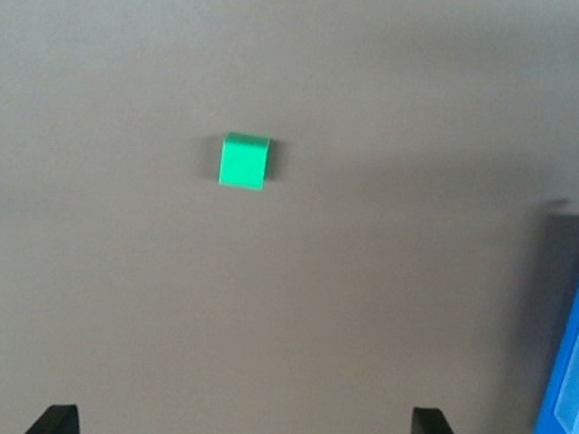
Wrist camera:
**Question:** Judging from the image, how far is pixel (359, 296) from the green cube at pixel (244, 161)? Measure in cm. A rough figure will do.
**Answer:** 17 cm.

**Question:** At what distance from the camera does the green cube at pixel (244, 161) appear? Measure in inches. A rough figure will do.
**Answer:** 17 in.

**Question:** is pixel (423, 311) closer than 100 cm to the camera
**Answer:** Yep.

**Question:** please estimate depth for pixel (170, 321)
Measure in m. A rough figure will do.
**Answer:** 0.53 m.

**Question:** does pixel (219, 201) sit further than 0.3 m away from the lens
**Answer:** Yep.

